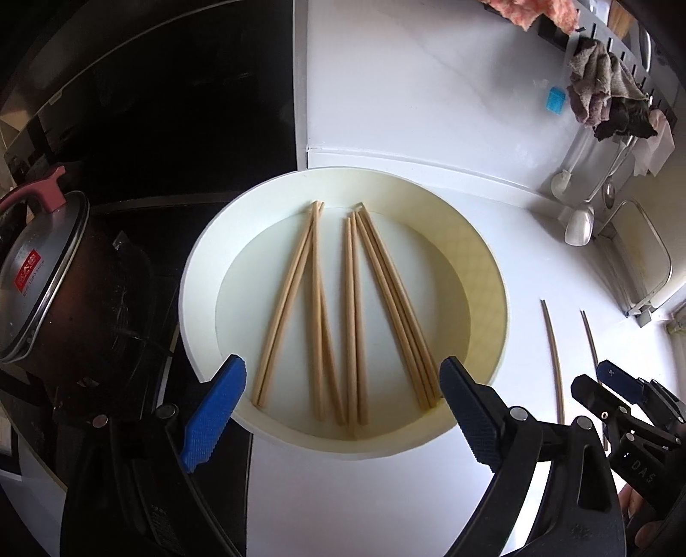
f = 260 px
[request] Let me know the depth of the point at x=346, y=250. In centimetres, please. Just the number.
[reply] 28
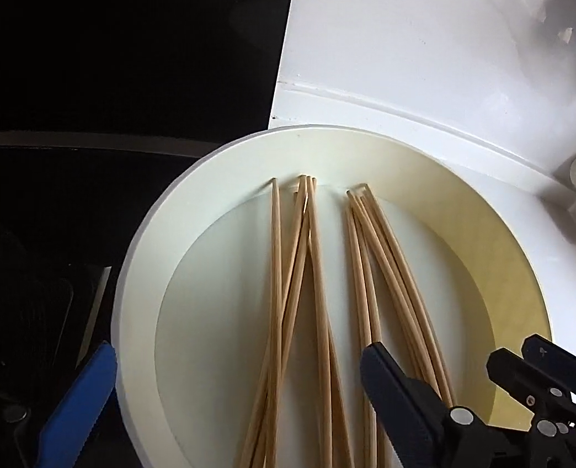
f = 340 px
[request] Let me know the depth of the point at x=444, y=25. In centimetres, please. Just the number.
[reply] 27
